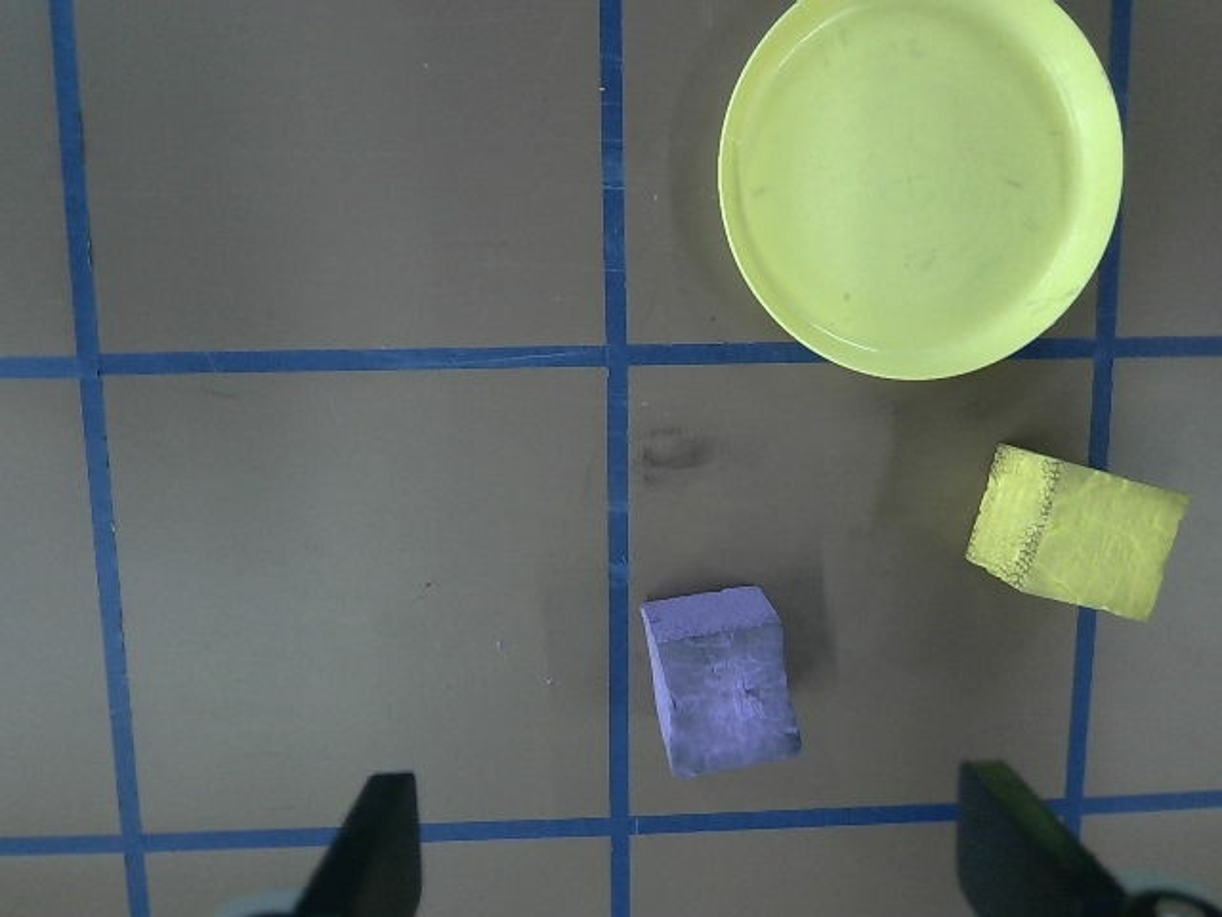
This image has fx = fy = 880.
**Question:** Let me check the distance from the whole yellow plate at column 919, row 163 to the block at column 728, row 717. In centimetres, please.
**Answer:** roughly 26.5 cm

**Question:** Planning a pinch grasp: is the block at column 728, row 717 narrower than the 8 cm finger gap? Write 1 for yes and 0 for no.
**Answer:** 1

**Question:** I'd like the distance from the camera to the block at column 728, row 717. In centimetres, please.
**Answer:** roughly 38.0 cm

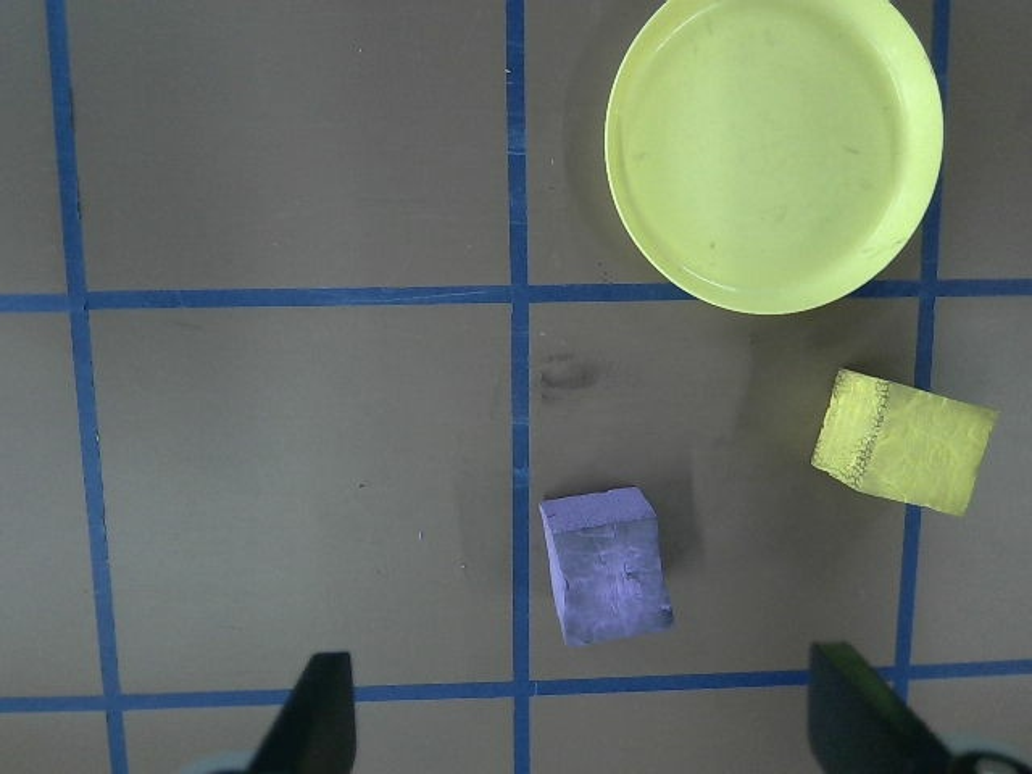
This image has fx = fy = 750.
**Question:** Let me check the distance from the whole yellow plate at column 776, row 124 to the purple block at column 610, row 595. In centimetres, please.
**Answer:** roughly 27.0 cm

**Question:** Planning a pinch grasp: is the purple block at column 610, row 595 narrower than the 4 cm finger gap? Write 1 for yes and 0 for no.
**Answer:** 0

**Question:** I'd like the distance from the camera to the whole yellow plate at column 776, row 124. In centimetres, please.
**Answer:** roughly 40.9 cm

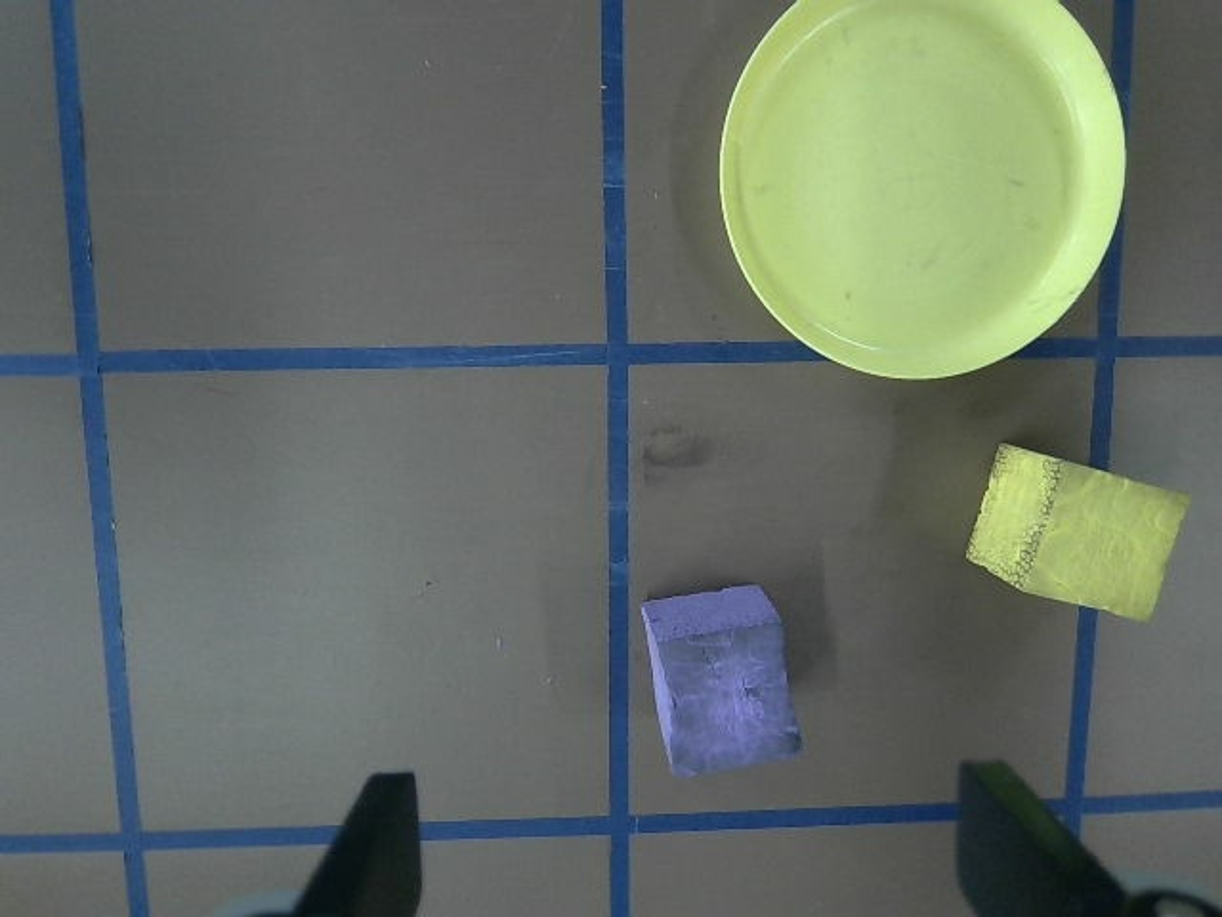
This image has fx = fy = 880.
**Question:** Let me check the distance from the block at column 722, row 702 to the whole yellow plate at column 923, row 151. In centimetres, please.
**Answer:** roughly 26.4 cm

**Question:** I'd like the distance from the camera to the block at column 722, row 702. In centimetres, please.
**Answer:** roughly 37.9 cm

